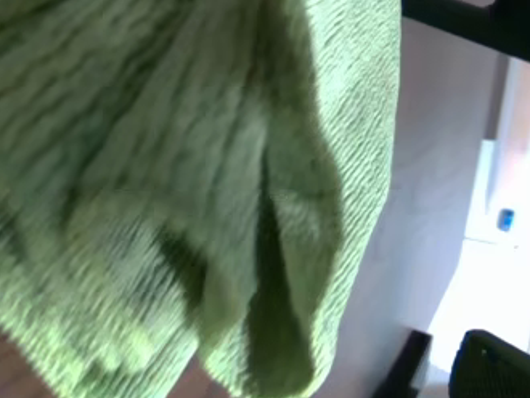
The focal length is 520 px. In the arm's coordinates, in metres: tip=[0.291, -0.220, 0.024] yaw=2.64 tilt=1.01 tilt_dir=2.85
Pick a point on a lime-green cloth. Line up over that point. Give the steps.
Lime-green cloth: pixel (135, 44)
Where the gripper would land: (121, 322)
Offset right in the picture ~ 0.009 m
Offset up in the picture ~ 0.055 m
Picture right, in the arm's axes = (cos(yaw), sin(yaw)) = (cos(2.64), sin(2.64)) = (-0.877, 0.481)
Picture up, in the arm's axes = (-sin(yaw), cos(yaw)) = (-0.481, -0.877)
Move = offset right * picture right + offset up * picture up = 0.009 * (-0.877, 0.481) + 0.055 * (-0.481, -0.877) = (-0.034, -0.044) m
Goal = tip + move = (0.291, -0.220) + (-0.034, -0.044) = (0.257, -0.264) m
Length of the move = sqrt((-0.034)**2 + (-0.044)**2) = 0.056 m
Lined up already (within 0.02 m)? 0.056 >= 0.02, so no
